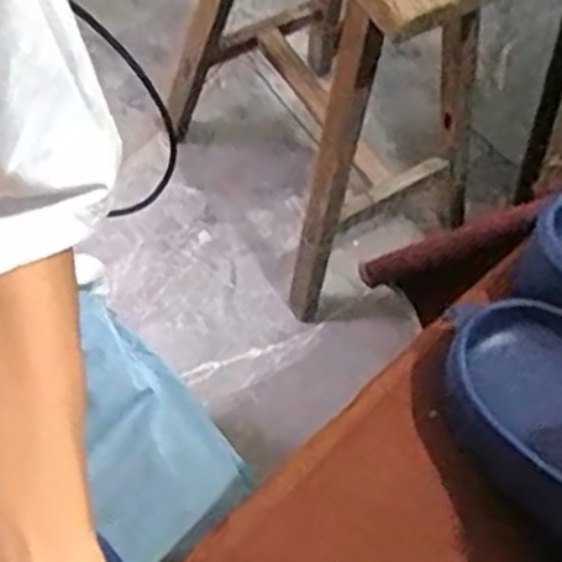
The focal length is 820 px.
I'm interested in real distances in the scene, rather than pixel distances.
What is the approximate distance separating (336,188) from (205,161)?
0.389 metres

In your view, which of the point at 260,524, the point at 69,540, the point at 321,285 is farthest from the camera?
the point at 321,285

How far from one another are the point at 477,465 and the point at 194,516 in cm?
18.4

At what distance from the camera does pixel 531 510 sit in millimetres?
417

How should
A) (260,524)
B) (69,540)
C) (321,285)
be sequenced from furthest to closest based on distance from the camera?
1. (321,285)
2. (260,524)
3. (69,540)

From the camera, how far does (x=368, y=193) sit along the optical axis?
1134 mm

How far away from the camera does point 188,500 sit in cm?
51.3

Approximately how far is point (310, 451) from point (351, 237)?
84.2 centimetres

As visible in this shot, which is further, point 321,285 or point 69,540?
point 321,285

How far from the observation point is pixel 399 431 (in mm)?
451

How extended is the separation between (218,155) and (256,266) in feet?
0.724

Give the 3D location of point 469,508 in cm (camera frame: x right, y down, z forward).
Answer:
(9.9, 12.0, 42.5)

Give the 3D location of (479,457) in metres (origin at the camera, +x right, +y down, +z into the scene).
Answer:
(0.106, 0.095, 0.435)

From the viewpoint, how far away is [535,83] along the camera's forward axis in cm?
149.7

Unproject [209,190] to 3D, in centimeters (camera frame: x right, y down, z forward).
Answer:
(-11.2, -13.6, 129.5)

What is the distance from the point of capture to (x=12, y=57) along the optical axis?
0.307m

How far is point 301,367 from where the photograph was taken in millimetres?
1157

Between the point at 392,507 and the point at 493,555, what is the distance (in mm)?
56

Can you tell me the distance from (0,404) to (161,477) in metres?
0.183

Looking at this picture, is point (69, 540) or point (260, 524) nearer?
point (69, 540)

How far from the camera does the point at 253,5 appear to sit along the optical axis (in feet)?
5.412

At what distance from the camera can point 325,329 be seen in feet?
3.900
